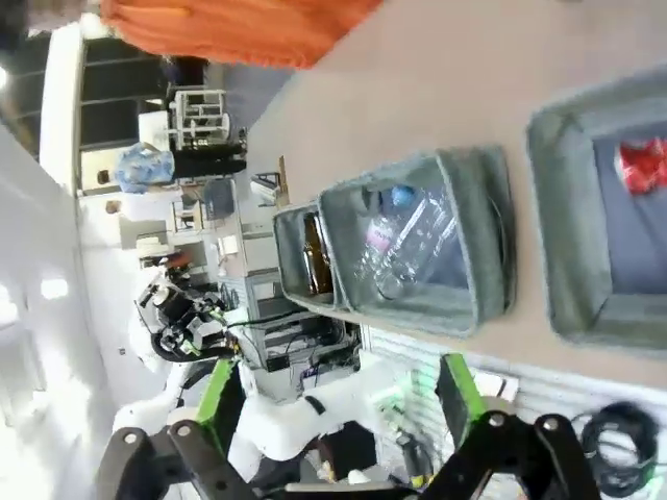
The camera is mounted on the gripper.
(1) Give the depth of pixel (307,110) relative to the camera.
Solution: It's about 0.852 m away.
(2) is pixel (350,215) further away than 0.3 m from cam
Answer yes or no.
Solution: yes
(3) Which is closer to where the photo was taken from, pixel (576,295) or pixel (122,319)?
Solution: It's pixel (576,295).
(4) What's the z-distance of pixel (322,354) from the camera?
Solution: The camera is 2.635 m from pixel (322,354).
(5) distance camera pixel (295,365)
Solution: Estimated at 2.527 m.
